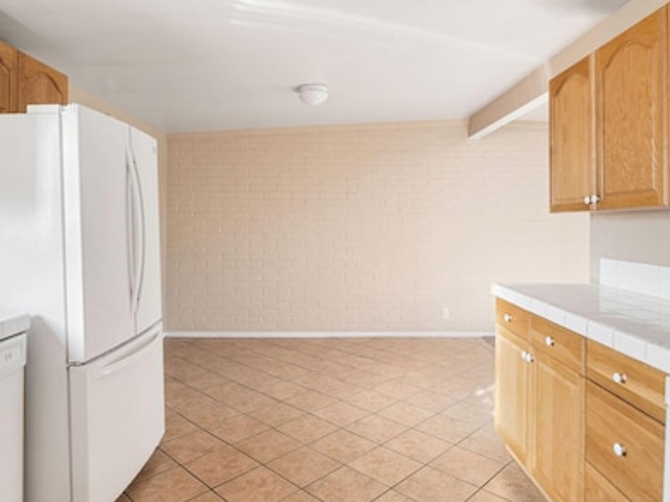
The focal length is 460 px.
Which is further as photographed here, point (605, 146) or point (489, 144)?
point (489, 144)

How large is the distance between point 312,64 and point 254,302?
296cm

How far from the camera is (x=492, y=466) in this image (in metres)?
2.50

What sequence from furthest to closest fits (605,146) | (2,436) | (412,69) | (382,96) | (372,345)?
(372,345)
(382,96)
(412,69)
(605,146)
(2,436)

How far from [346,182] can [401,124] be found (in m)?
0.88

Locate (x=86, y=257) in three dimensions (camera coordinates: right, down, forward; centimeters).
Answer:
(-100, 2, 183)

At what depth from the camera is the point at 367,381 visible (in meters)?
3.79

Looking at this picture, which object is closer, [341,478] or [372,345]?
[341,478]

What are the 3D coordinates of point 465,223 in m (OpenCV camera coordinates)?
(1.43, -0.32, 5.03)

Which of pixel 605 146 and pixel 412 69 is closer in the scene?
pixel 605 146

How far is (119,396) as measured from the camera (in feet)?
6.76

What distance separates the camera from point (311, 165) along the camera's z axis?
16.5 ft

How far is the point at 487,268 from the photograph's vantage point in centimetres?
505

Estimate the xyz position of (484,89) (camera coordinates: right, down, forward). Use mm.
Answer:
(1233, -1344, 3719)

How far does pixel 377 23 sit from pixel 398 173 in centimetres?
272

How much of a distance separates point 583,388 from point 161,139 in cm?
470

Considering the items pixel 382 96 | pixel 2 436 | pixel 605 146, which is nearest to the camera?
pixel 2 436

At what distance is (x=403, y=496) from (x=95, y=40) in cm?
294

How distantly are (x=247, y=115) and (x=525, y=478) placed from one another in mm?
3706

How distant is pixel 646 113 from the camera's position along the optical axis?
1.82 m

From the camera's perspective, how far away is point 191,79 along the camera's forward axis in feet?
10.7

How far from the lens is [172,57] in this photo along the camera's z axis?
9.22 ft

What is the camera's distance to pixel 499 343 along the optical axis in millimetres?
2606
